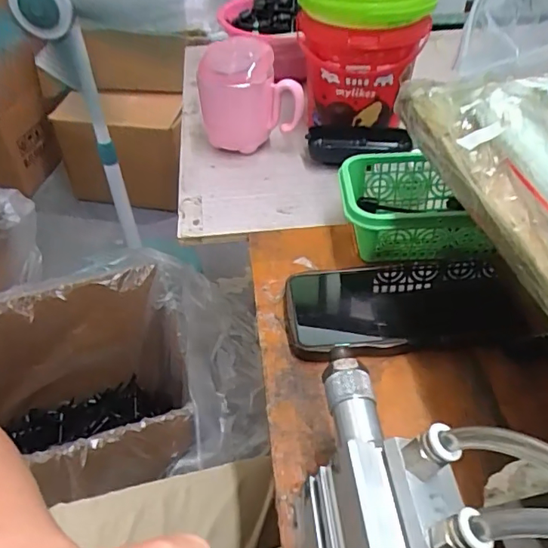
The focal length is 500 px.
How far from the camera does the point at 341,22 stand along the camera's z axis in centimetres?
47.0

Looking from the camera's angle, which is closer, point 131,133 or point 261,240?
point 261,240

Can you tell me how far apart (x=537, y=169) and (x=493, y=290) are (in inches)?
7.61

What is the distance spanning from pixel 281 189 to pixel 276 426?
0.866 feet

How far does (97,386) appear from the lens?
0.941m

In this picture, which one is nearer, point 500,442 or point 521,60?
point 500,442

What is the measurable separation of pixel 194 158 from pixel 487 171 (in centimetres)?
35.5

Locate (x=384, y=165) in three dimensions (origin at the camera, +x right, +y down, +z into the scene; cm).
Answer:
(9.5, -9.3, 43.5)

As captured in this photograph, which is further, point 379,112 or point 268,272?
point 379,112

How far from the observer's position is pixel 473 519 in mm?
171

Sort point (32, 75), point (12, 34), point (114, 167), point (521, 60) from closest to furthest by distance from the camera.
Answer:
1. point (521, 60)
2. point (114, 167)
3. point (12, 34)
4. point (32, 75)

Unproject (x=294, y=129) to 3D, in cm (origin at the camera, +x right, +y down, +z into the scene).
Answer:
(2.3, -15.7, 54.9)

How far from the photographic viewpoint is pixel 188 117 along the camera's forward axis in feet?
2.044

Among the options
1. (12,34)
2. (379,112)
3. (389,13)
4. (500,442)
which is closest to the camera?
(500,442)

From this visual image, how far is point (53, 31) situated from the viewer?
893mm

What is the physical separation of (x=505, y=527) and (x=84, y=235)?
1730mm

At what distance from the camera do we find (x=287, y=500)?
0.922ft

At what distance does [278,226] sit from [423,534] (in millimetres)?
320

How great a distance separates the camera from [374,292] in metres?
0.422

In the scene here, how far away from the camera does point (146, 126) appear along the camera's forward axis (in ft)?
4.931

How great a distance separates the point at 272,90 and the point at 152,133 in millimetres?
1104

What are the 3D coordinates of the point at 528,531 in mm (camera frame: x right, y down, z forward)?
(81, 82, 161)

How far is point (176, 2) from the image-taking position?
4.493ft
